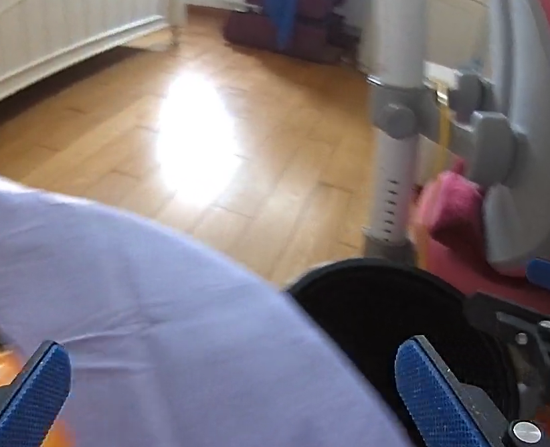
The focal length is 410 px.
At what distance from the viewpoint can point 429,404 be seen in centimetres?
9.4

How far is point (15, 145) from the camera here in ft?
4.399

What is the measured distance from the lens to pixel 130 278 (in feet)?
0.796

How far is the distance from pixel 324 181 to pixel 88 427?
1.308 m

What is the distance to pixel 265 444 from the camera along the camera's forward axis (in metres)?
0.180

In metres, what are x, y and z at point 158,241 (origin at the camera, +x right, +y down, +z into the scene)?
(-0.079, 0.012, 0.273)

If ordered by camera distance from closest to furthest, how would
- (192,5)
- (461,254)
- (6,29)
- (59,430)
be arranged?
(59,430)
(461,254)
(6,29)
(192,5)

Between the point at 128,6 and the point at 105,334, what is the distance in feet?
7.263

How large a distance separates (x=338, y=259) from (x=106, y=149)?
0.910m

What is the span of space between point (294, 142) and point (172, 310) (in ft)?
4.740

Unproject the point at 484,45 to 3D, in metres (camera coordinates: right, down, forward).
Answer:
(1.052, -0.872, 1.713)

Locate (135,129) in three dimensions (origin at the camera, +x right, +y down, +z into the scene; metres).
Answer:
(-0.543, -0.375, 1.531)

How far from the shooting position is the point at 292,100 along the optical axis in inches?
77.09

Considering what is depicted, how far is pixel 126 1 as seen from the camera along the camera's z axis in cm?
187.0

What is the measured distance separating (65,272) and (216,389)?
0.405 feet

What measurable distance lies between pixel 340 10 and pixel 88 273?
10.128 ft

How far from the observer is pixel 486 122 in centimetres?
46.7

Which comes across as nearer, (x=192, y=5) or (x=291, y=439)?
(x=291, y=439)

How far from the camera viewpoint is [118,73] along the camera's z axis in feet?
6.555

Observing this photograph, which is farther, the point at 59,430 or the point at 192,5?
the point at 192,5

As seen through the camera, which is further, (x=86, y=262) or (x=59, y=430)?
(x=86, y=262)

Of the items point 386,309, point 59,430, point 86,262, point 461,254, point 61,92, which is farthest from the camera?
point 61,92

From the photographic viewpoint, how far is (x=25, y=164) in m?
1.254
